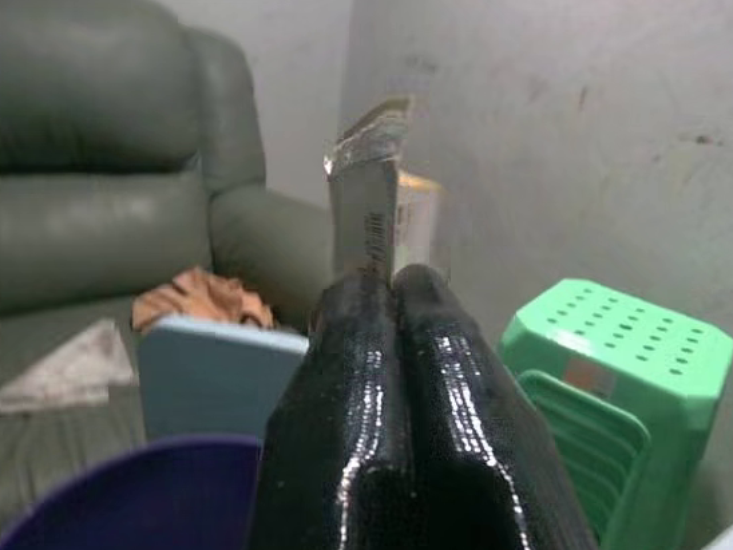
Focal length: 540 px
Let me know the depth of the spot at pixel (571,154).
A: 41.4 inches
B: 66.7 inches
A
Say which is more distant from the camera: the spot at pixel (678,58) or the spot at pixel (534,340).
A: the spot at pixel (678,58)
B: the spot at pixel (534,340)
A
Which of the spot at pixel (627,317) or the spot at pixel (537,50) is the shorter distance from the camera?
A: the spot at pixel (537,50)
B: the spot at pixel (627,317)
B
